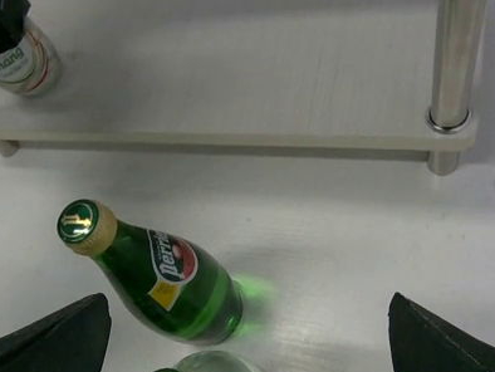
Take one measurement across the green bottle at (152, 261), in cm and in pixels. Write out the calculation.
Real size: about 5.3 cm
Opposite edges: (131, 311), (165, 233)
Size in pixels = sqrt((165 - 131)^2 + (311 - 233)^2) = 85 px
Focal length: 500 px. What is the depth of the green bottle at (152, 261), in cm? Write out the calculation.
Depth = focal length * real size / size in pixels = 500 * 5.3 / 85 = 31.2 cm
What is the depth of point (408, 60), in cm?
37.4
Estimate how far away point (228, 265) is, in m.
0.426
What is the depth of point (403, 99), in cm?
36.3
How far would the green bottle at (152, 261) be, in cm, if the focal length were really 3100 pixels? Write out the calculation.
Depth = focal length * real size / size in pixels = 3100 * 5.3 / 85 = 193.3 cm
